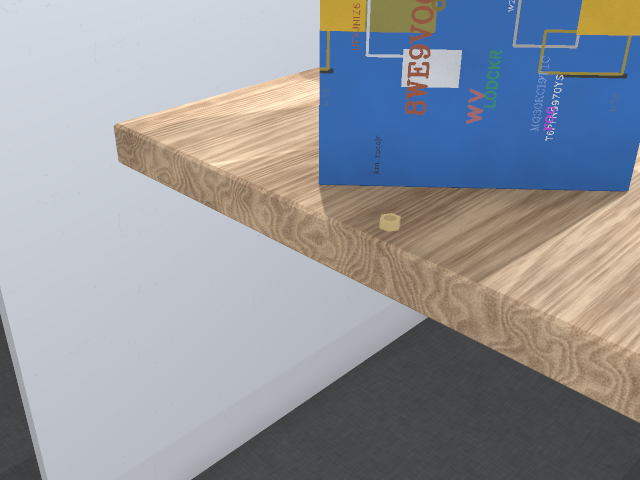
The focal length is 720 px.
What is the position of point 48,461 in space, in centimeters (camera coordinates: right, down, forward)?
(-33.2, 27.1, 88.6)

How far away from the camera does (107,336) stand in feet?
2.904

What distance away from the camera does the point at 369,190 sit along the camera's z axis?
1.306 ft

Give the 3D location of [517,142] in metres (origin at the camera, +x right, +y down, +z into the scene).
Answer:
(0.106, -0.052, 0.387)

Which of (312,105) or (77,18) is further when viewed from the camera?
(77,18)

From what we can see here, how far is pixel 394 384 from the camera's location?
51.00 inches

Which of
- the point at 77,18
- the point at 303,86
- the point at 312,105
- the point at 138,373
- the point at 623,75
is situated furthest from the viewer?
the point at 138,373

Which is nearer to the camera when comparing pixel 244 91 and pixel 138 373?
pixel 244 91

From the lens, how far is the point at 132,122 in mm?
491

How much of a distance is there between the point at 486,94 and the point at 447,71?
0.024 m

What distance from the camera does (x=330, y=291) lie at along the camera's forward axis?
47.09 inches

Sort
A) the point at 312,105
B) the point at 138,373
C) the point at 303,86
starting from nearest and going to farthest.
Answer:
the point at 312,105 < the point at 303,86 < the point at 138,373

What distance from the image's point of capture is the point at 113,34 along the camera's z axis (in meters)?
0.752

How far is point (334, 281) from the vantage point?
3.919ft

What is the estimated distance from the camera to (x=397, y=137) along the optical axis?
38.8 centimetres

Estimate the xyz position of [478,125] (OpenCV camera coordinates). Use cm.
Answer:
(8.4, -6.1, 38.3)

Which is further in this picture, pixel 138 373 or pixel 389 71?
pixel 138 373

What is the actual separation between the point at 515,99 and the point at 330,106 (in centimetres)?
9.6

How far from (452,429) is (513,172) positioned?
883 mm

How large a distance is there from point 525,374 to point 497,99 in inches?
40.86

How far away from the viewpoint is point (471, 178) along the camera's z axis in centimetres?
39.8

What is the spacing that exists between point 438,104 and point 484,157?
0.131ft

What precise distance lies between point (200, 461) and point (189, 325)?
0.251m
